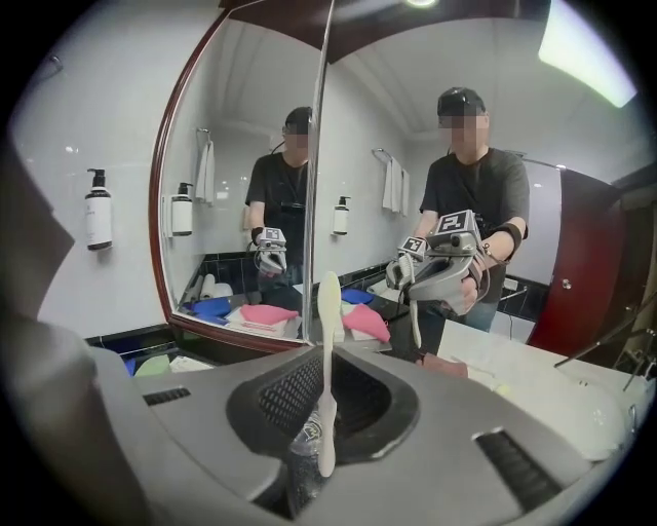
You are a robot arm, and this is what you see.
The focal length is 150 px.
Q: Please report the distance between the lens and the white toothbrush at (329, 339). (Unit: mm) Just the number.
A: 103
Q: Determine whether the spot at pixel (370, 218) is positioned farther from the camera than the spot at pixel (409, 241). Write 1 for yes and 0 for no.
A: 1
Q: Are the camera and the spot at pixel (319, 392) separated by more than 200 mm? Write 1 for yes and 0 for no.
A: 0
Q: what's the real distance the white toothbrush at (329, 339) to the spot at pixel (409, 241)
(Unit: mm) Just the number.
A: 496
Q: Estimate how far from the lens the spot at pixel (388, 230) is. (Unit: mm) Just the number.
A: 1151
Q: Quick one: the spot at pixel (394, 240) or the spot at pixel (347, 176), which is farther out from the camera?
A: spot at pixel (394, 240)
